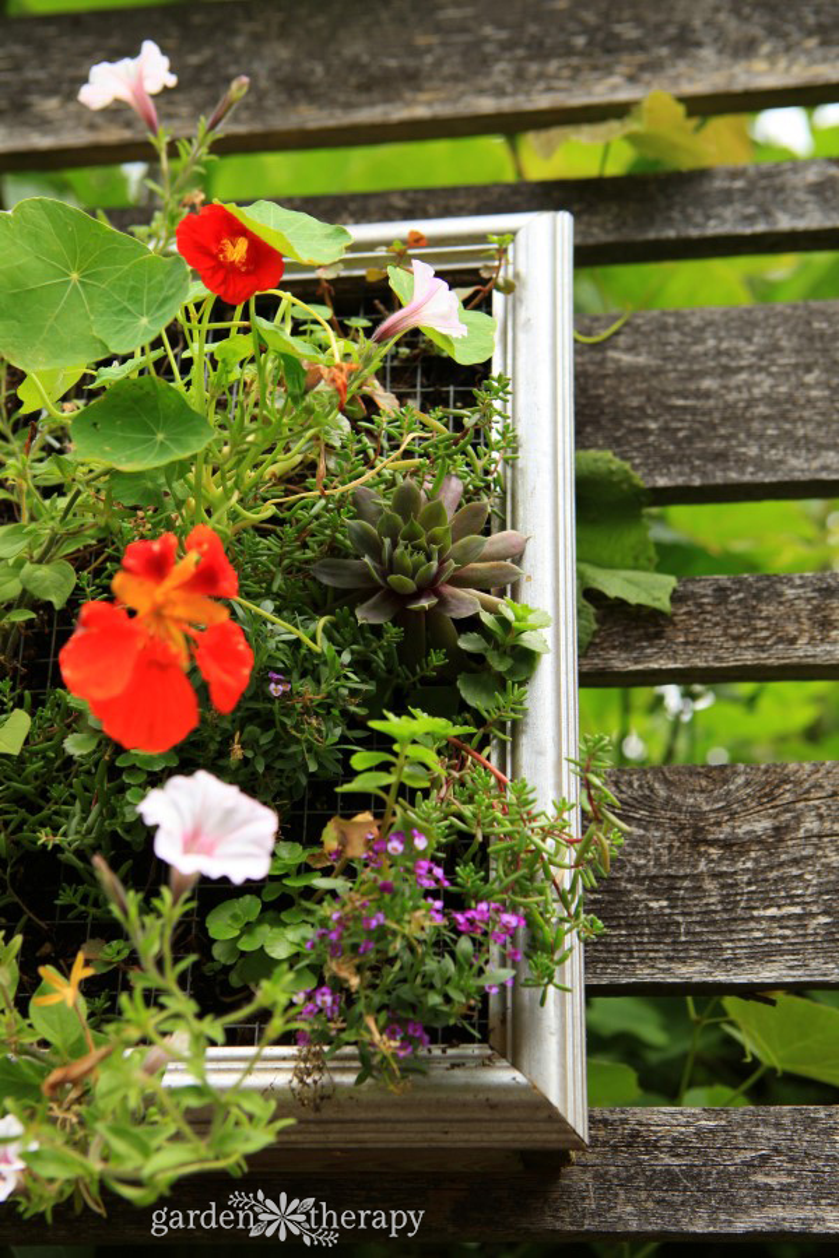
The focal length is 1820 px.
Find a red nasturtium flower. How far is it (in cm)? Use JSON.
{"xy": [160, 642], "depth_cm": 60.9}
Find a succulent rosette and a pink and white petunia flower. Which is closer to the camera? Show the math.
Succulent rosette: at (422, 555), depth ≈ 70.0 cm
Pink and white petunia flower: at (210, 828), depth ≈ 59.4 cm
Comparison: 59.4 < 70.0
Closer to the camera: pink and white petunia flower
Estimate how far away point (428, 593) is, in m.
0.71
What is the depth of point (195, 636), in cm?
61.9
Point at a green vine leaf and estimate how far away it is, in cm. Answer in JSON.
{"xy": [139, 427], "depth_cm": 68.0}
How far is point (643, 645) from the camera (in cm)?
86.1
